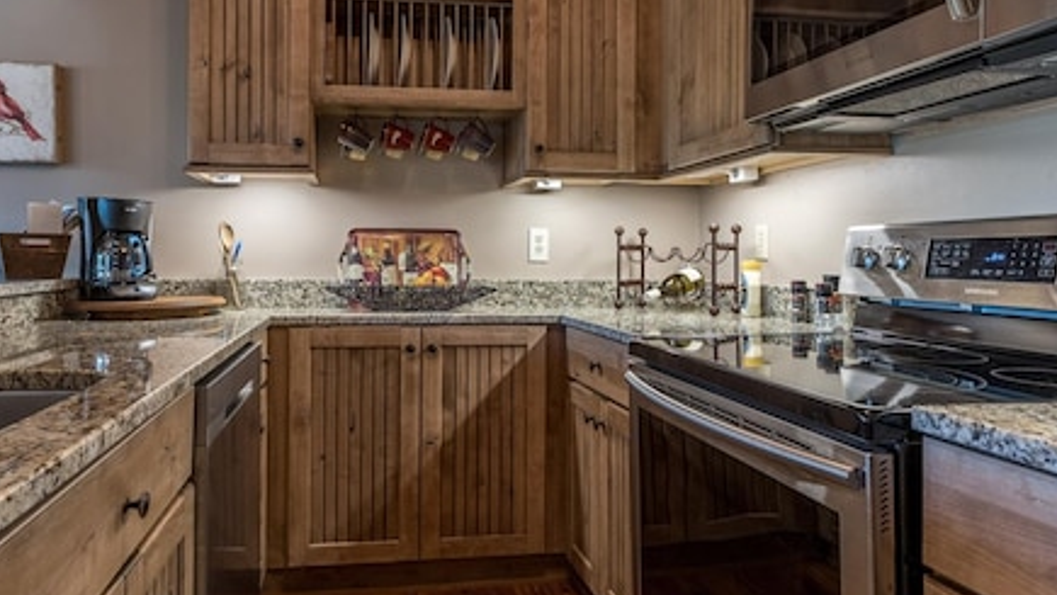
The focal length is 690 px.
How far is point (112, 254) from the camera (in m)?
2.088
